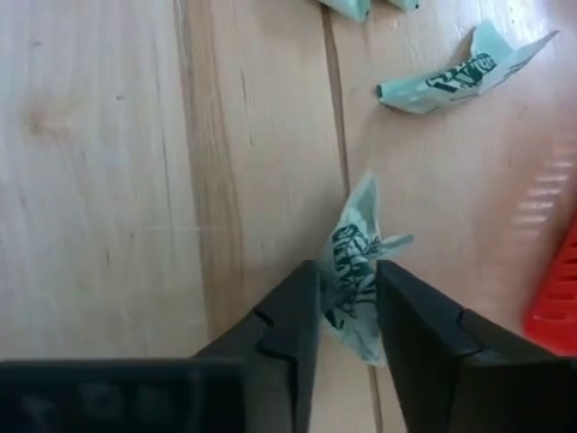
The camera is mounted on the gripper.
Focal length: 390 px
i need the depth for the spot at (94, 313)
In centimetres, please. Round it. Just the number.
10

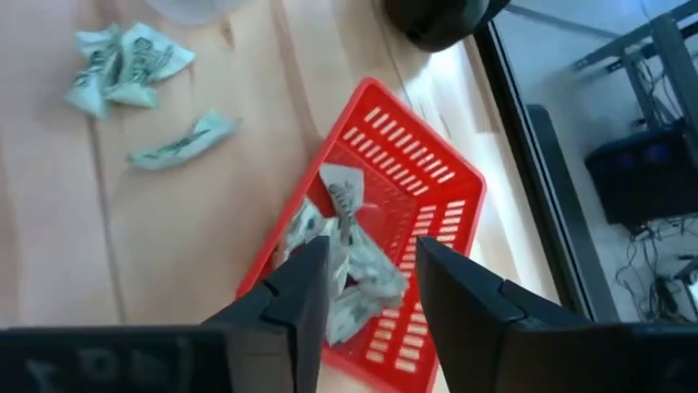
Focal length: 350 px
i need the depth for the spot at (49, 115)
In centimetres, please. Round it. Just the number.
17

